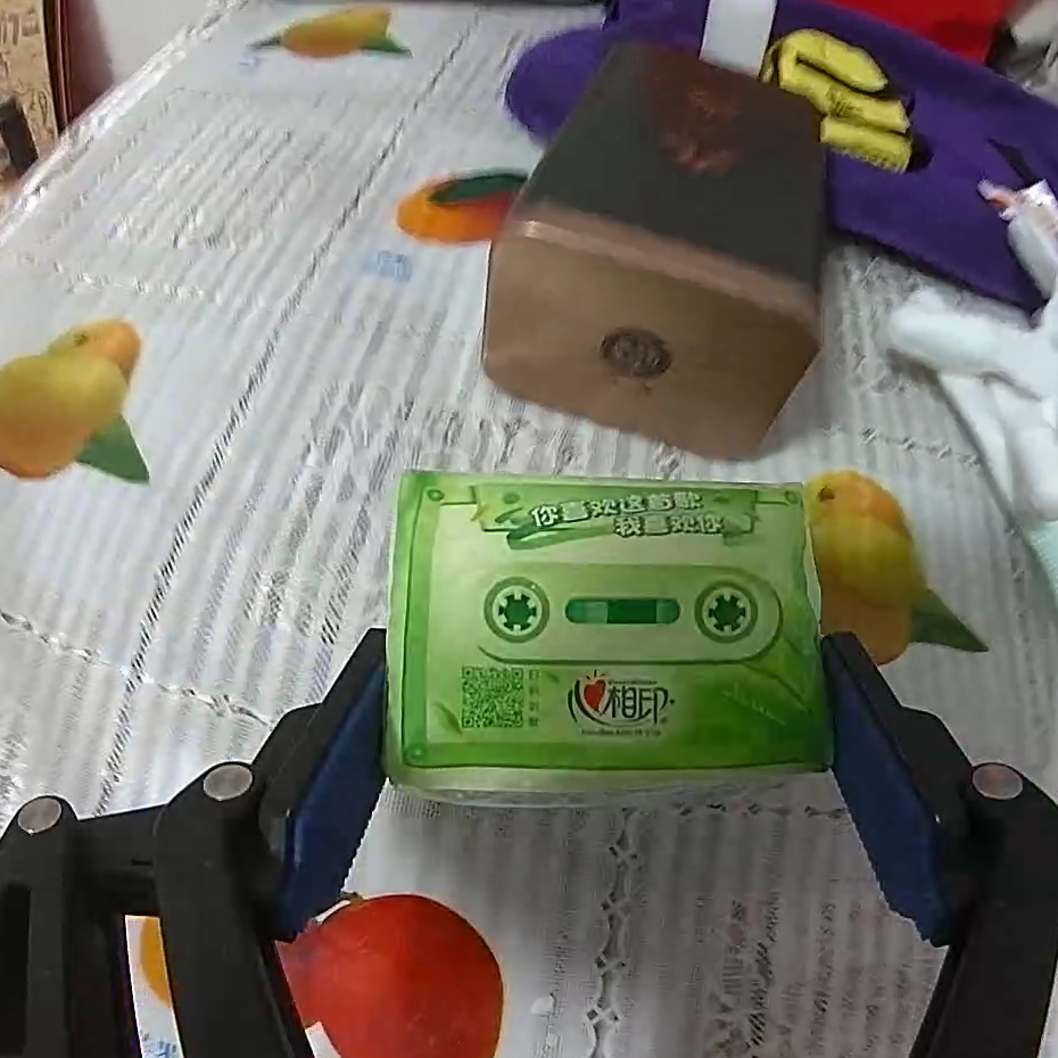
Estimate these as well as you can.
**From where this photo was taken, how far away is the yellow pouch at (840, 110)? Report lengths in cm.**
28.7 cm

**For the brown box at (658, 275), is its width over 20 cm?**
no

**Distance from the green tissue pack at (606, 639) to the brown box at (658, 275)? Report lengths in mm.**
86 mm

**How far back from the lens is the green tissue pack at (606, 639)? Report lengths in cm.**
10.1 cm

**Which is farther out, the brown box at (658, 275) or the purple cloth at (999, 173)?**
the purple cloth

